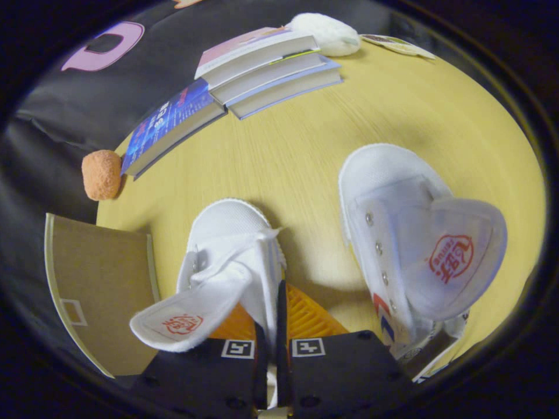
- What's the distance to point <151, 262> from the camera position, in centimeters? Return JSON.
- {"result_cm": 22.5}
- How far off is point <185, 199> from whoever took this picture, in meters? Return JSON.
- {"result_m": 0.235}
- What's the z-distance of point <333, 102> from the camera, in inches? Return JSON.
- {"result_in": 7.8}
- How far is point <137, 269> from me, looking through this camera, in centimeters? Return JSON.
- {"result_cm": 19.9}
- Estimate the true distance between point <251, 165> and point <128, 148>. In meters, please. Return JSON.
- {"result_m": 0.348}
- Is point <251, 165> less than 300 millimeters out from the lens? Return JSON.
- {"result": true}
